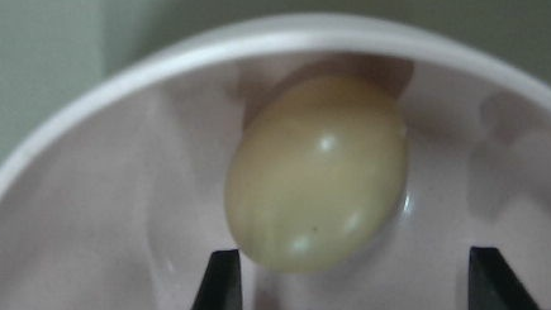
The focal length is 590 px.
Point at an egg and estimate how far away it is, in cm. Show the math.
Position in the image: (317, 175)
Opposite edges: (316, 79), (316, 270)
Size in pixels = 270 - 79 = 191 px
Real size ≈ 4.8 cm
Depth = focal length · real size / size in pixels = 590 · 4.8 / 191 = 14.8 cm
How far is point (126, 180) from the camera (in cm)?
15.5
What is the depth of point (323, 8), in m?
0.17
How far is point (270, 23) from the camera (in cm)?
15.0
